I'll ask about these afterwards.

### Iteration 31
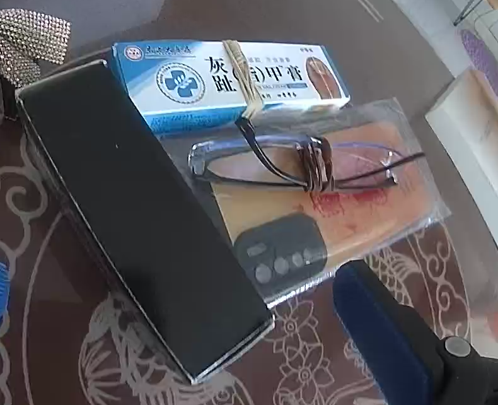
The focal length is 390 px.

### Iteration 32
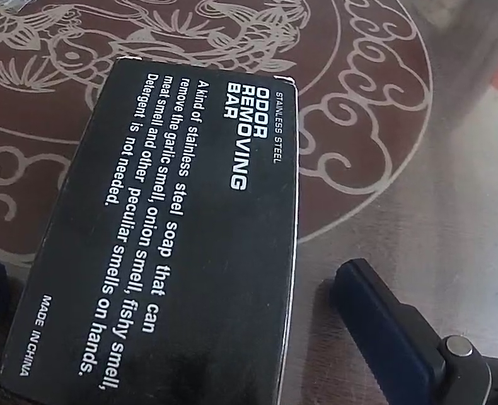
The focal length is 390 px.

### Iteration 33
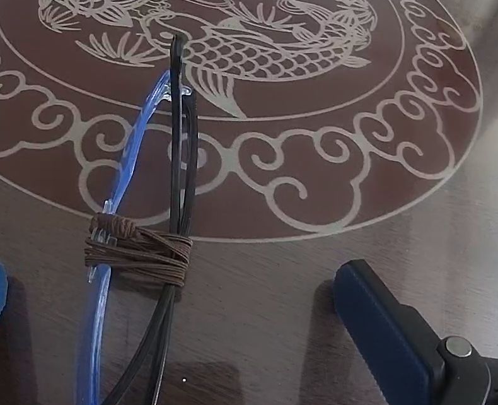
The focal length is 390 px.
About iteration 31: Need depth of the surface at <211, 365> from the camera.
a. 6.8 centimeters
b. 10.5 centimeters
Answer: b. 10.5 centimeters
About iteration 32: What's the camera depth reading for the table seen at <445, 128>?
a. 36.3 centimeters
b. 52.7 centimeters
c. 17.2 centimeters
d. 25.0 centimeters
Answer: c. 17.2 centimeters
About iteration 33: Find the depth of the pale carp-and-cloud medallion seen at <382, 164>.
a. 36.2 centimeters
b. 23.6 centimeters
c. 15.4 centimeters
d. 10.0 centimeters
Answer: c. 15.4 centimeters
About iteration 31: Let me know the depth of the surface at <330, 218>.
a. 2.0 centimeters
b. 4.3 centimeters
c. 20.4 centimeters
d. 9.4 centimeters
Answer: c. 20.4 centimeters
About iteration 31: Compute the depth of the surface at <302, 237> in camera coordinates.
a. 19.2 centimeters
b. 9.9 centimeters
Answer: a. 19.2 centimeters
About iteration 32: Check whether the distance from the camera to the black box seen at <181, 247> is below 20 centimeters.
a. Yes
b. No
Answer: a. Yes
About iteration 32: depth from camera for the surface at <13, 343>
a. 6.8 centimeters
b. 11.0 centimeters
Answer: a. 6.8 centimeters
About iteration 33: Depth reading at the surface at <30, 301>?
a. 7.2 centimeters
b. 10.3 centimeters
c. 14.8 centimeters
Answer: b. 10.3 centimeters
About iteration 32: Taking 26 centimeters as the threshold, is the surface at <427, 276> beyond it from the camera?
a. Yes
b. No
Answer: b. No
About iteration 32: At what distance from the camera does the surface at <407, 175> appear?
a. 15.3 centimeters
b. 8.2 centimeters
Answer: a. 15.3 centimeters
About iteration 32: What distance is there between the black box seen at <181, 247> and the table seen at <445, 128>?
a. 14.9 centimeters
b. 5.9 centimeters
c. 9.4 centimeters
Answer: a. 14.9 centimeters
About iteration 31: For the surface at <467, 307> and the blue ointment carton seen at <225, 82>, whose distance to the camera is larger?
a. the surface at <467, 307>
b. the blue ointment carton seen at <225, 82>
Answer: a. the surface at <467, 307>
